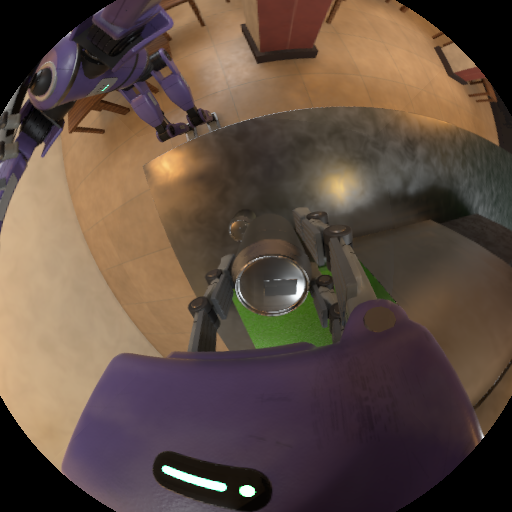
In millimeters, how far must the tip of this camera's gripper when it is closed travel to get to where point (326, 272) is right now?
455

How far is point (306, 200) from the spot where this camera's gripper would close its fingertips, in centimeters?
39.0

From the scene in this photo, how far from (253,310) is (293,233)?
77 mm

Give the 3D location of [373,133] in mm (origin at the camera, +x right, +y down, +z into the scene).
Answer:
(359, -374, 359)

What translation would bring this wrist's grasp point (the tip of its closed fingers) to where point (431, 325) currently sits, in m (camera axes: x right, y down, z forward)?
(0.272, 0.104, 0.018)

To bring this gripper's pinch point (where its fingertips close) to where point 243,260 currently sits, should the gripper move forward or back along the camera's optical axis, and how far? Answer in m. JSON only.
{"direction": "back", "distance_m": 0.025}

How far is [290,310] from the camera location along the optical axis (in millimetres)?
130

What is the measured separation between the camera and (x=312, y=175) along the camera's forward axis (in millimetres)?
440

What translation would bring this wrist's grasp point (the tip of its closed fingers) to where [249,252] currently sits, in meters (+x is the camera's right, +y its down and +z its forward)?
(-0.015, -0.010, -0.025)

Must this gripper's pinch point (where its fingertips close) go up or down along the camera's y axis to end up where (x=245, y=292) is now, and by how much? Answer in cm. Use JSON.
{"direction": "down", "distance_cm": 1.9}

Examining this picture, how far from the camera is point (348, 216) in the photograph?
0.483 m

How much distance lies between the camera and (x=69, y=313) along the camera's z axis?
114.7cm

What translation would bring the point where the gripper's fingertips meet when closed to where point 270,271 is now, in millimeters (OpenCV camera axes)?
(-1, 2, -28)

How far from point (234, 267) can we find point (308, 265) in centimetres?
5.5

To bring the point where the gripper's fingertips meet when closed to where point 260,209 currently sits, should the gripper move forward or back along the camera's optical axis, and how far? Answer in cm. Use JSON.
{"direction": "forward", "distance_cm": 34.6}

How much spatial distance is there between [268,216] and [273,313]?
0.106 m

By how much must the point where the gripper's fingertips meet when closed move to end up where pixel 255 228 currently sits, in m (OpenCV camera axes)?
(-0.011, -0.033, 0.013)

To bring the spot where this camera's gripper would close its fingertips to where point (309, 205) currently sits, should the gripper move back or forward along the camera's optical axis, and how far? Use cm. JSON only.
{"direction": "forward", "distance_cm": 33.2}

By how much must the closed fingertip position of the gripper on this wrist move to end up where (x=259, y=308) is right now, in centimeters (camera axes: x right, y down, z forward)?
(-0.8, 3.3, -1.3)

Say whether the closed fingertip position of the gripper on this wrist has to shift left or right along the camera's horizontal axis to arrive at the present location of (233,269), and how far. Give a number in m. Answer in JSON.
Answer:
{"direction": "left", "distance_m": 0.027}
